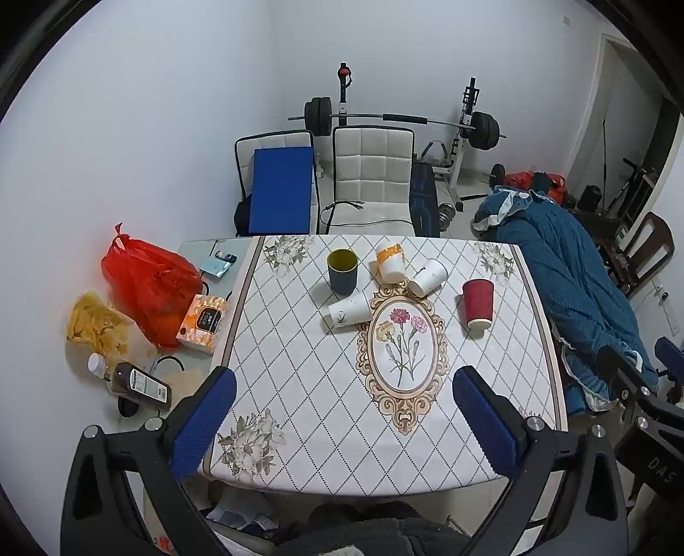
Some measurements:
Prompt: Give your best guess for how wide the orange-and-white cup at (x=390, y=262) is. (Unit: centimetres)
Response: 7.2 cm

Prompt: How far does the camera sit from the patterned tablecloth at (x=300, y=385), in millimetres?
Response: 539 mm

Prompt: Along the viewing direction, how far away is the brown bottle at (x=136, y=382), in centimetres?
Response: 39.1 cm

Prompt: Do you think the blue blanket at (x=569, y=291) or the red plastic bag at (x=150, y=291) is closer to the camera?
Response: the red plastic bag

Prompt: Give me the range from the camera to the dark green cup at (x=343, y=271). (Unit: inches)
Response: 22.9 in

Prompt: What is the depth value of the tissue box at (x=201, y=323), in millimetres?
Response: 571 mm

